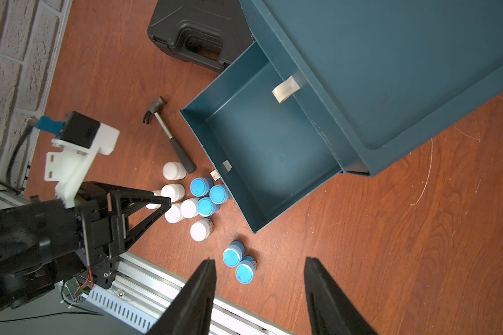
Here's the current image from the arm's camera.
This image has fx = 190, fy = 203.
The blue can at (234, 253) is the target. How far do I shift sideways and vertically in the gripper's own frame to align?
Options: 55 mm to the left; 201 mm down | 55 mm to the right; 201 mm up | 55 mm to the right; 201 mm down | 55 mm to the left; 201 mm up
55 mm to the left; 201 mm down
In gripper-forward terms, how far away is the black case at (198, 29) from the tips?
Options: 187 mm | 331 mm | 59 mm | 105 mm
331 mm
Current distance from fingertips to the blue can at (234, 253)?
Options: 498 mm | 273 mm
273 mm
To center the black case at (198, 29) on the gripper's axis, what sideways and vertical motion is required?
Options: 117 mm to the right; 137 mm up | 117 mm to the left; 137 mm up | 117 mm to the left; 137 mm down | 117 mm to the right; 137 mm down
117 mm to the left; 137 mm up
